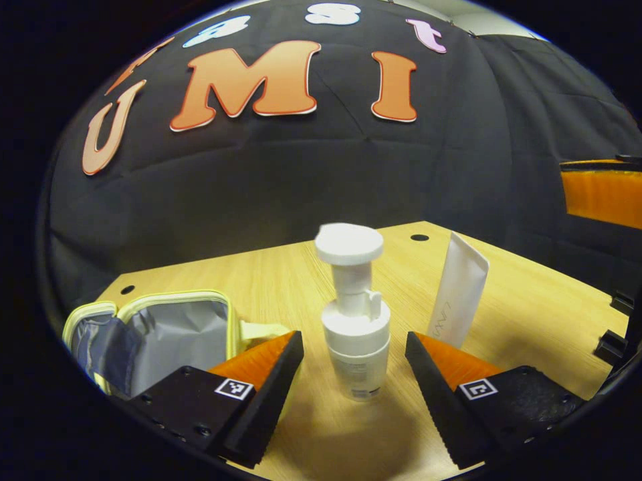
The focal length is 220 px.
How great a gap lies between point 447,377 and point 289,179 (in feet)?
1.791

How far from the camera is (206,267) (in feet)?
1.726

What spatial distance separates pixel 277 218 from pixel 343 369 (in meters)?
0.499

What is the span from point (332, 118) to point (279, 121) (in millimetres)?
134

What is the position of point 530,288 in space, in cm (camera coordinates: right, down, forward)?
(39.0, 10.3, 24.8)

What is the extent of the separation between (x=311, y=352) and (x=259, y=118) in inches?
21.69

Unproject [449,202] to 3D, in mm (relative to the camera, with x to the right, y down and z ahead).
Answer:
(461, -161, 664)

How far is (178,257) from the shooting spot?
21.74 inches

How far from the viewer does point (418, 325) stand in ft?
0.816

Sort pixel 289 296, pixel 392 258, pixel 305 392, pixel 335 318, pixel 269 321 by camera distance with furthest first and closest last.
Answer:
pixel 392 258 > pixel 289 296 > pixel 269 321 > pixel 305 392 > pixel 335 318

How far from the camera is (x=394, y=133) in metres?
0.517

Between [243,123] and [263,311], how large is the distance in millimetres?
474

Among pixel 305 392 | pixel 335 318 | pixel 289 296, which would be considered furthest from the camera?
pixel 289 296

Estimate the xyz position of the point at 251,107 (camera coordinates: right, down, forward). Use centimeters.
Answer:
(-18.7, -36.6, 40.9)

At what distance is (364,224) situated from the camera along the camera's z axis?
0.648m

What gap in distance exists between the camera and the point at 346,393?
0.511 ft

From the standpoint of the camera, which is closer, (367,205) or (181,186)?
(181,186)

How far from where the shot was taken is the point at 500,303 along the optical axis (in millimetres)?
242

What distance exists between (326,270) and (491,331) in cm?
34.0

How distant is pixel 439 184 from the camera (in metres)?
0.623

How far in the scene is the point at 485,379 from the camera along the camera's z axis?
5.0 centimetres

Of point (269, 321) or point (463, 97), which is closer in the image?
point (269, 321)
